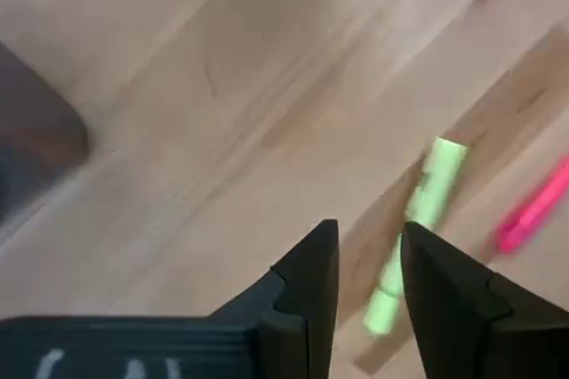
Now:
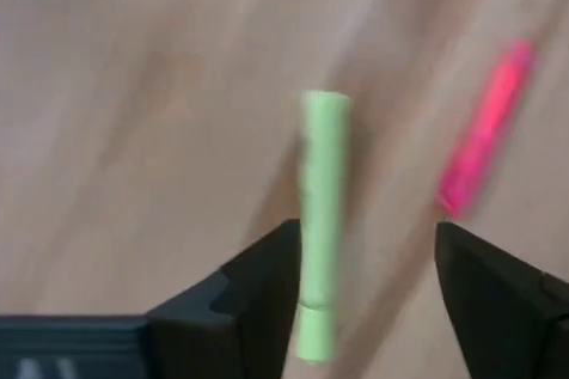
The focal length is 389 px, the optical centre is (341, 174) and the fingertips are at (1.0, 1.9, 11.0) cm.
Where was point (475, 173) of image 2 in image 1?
[530, 227]
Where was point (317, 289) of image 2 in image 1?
[396, 283]
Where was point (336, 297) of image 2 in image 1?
[403, 290]
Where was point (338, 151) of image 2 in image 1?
[447, 185]
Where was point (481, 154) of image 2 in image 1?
[538, 214]
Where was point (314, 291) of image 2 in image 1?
[395, 284]
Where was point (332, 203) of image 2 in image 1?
[431, 224]
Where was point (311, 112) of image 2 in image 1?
[438, 152]
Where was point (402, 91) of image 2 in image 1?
[498, 154]
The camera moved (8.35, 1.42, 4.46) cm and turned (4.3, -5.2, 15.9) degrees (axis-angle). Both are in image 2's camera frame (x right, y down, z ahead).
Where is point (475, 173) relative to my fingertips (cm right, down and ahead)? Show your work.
Match in image 1: (530, 227)
Lens distortion: small
Corrected for the turn = (530, 227) rotated by (-4.3, 5.2, -15.9) degrees = (589, 198)
Parallax in x = 589 - 475 = 114 px
Pixels from centre = 589 - 341 = 248 px
Depth = (focal length * move right - pixels from centre * move ahead) / parallax = (389 * 8.35 - 248 * 4.46) / 114 = (3248.15 - 1106.08) / 114 = 2142.07 / 114 = 18.8 cm
Right of the camera = (x - centre x) * depth / focal length = (475 - 341) * 18.8 / 389 = 6.5 cm
Down from the camera = (y - centre y) * depth / focal length = (173 - 174) * 18.8 / 389 = 0.0 cm
From the fingertips = (right, down, depth) - fingertips = (6.5, 0.0, 18.8) - (1.0, 1.9, 11.0) = (5.5, -1.9, 7.8) cm
Between the fingers? no
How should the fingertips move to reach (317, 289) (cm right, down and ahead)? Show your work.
Match in image 1: (396, 283)
Lens distortion: small
Corrected for the turn = (396, 283) rotated by (-4.3, 5.2, -15.9) degrees = (467, 292)
Parallax in x = 467 - 317 = 150 px
Pixels from centre = 467 - 341 = 126 px
Depth = (focal length * move right - pixels from centre * move ahead) / parallax = (389 * 8.35 - 126 * 4.46) / 150 = (3248.15 - 561.96) / 150 = 2686.19 / 150 = 17.9 cm
Right of the camera = (x - centre x) * depth / focal length = (317 - 341) * 17.9 / 389 = -1.1 cm
Down from the camera = (y - centre y) * depth / focal length = (289 - 174) * 17.9 / 389 = 5.3 cm
From the fingertips = (right, down, depth) - fingertips = (-1.1, 5.3, 17.9) - (1.0, 1.9, 11.0) = (-2.1, 3.4, 6.9) cm
Between the fingers? no
